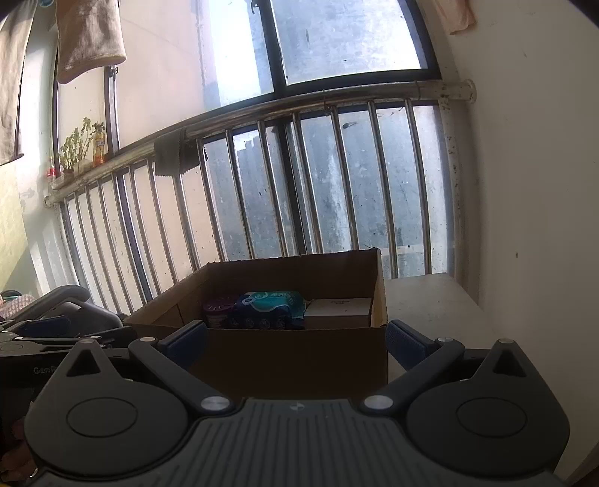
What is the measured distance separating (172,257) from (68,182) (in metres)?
0.770

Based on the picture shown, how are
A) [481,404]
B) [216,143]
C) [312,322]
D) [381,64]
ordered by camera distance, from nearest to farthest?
[481,404] < [312,322] < [381,64] < [216,143]

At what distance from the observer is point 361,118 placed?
2.536 feet

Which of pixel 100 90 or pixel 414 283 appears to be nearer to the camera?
pixel 414 283

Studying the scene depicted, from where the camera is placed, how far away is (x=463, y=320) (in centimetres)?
36.5

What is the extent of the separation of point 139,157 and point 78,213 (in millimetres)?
545

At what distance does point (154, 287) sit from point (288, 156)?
0.944 metres

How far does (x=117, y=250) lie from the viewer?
4.029ft

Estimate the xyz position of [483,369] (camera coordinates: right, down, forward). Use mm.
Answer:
(52, 33, 61)

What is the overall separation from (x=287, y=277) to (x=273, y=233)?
0.571 meters

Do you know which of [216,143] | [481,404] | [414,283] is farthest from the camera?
[216,143]

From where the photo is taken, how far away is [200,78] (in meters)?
0.931

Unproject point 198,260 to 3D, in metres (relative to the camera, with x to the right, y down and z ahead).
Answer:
(-0.448, 0.033, 1.151)

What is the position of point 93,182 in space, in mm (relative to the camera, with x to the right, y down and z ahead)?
(-1030, -350, 1052)

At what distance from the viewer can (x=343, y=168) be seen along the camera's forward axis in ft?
2.675

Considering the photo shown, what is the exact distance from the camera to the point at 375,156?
0.795 meters

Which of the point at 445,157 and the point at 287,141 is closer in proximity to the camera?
the point at 445,157

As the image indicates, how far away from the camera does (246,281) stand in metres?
0.481

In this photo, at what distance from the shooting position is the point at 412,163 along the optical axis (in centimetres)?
76.8

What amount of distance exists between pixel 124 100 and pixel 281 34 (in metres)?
0.856

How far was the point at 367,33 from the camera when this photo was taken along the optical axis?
2.320ft

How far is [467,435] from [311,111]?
0.909 metres

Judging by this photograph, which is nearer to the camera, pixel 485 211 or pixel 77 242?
pixel 485 211
